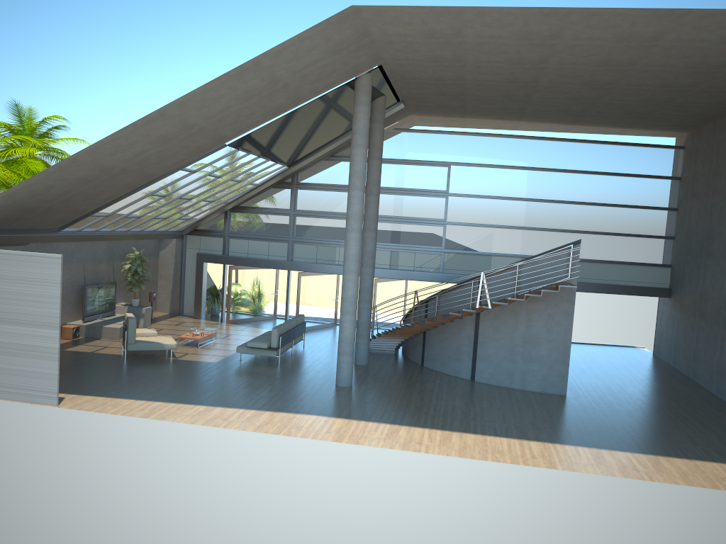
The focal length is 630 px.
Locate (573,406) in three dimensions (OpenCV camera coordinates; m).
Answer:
(4.59, 2.94, 13.69)

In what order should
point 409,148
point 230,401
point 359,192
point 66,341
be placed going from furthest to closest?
point 409,148 > point 66,341 > point 359,192 > point 230,401

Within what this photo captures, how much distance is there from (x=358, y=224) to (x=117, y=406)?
20.0 ft

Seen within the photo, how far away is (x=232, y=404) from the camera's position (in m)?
12.3

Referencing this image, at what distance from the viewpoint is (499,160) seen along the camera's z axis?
19663 mm

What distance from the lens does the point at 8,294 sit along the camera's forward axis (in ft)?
37.5

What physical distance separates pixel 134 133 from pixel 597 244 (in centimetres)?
1445

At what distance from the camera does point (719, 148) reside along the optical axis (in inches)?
656

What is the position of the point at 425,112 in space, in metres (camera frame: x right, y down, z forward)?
(1.88, -4.80, 18.89)

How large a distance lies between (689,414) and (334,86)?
10526 millimetres

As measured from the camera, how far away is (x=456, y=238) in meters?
19.9

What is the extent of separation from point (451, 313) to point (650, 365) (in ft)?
26.9

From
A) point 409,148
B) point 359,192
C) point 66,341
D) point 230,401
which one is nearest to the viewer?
point 230,401

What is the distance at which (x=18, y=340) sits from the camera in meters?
11.4

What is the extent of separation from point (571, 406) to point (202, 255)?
43.3 feet

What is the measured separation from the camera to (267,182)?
19.5 meters

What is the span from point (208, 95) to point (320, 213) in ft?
31.2

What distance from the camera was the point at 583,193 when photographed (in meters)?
19.7

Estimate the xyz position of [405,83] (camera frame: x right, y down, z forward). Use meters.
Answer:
(1.03, -4.58, 15.30)

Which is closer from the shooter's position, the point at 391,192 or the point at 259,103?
the point at 259,103

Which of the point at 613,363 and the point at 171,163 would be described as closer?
the point at 171,163

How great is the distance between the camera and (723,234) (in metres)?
16.0

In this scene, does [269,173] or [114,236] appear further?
[269,173]
